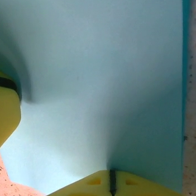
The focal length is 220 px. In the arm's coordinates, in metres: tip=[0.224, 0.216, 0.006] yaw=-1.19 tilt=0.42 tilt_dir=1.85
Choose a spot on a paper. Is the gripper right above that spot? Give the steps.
Paper: at (110, 65)
Spot straight below the gripper: (115, 181)
Gap right in the picture ≈ 0.000 m
Gap up in the picture ≈ 0.051 m
Picture right, in the arm's axes = (cos(yaw), sin(yaw)) = (cos(-1.19), sin(-1.19)) = (0.372, -0.928)
Picture up, in the arm's axes = (-sin(yaw), cos(yaw)) = (0.928, 0.372)
Move = gap right × picture right + gap up × picture up = 0.000 × (0.372, -0.928) + 0.051 × (0.928, 0.372) = (0.047, 0.019) m
Goal = tip + move = (0.224, 0.216) + (0.047, 0.019) = (0.271, 0.235) m
Distance to move = √(0.047² + 0.019²) = 0.051 m
Lined up (within 0.02 m)? 0.051 ≥ 0.02, so no
